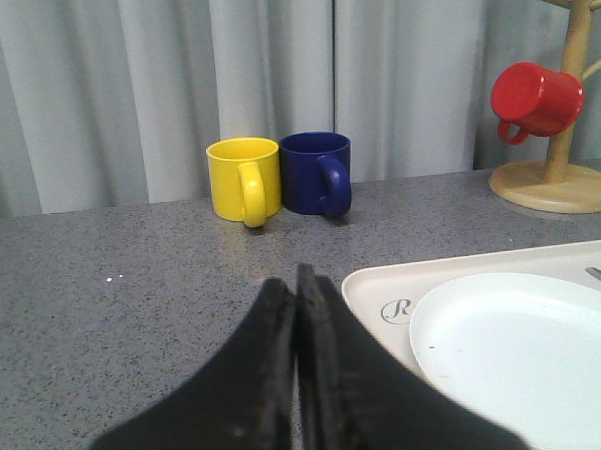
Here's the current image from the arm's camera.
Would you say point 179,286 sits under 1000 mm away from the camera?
yes
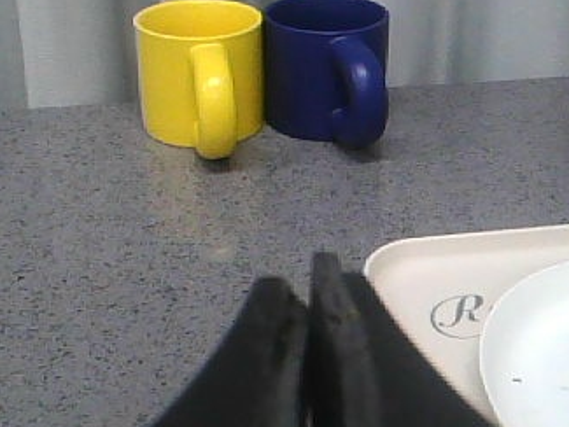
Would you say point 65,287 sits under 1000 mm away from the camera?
yes
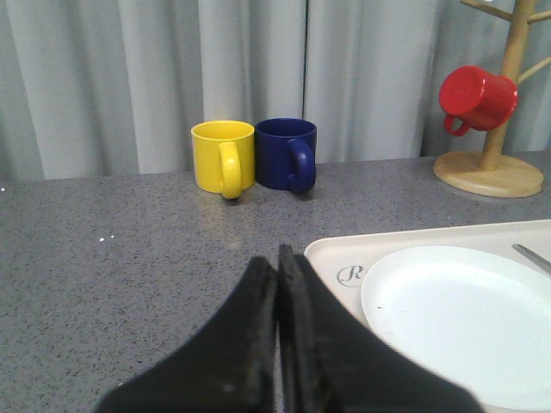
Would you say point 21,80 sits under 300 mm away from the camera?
no
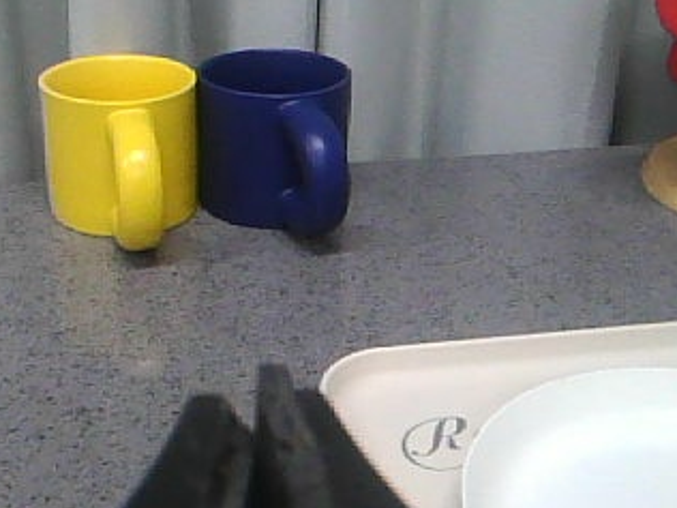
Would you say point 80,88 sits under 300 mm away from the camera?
no
